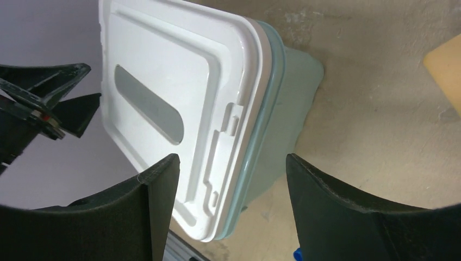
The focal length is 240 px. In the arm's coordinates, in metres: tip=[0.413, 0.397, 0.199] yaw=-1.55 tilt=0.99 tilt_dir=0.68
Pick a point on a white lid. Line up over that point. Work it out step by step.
White lid: pixel (186, 51)
Spot straight below the gripper: (338, 127)
Error right in the image ≈ -0.065 m
Error up in the image ≈ 0.074 m
Image right, in the arm's axes = (cos(yaw), sin(yaw)) = (cos(-1.55), sin(-1.55)) = (0.021, -1.000)
Image up, in the arm's axes = (-sin(yaw), cos(yaw)) = (1.000, 0.021)
Move = error right × image right + error up × image up = -0.065 × (0.021, -1.000) + 0.074 × (1.000, 0.021) = (0.073, 0.067) m
Goal = tip + move = (0.413, 0.397) + (0.073, 0.067) = (0.486, 0.464) m
Distance to move = √(0.073² + 0.067²) = 0.099 m
Already lined up (within 0.02 m)? 0.099 ≥ 0.02, so no
